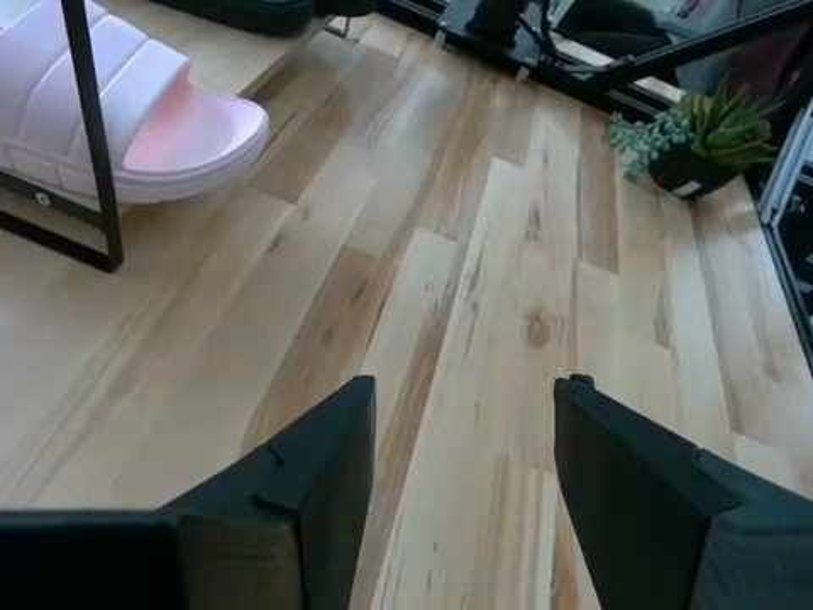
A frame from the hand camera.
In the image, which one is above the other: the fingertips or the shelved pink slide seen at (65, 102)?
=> The shelved pink slide seen at (65, 102)
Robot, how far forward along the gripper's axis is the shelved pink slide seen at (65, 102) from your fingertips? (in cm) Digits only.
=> 18.4
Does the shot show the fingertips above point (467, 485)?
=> Yes
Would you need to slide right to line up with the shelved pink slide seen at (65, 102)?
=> No
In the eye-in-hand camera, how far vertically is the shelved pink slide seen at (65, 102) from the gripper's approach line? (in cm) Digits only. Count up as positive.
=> +6.0
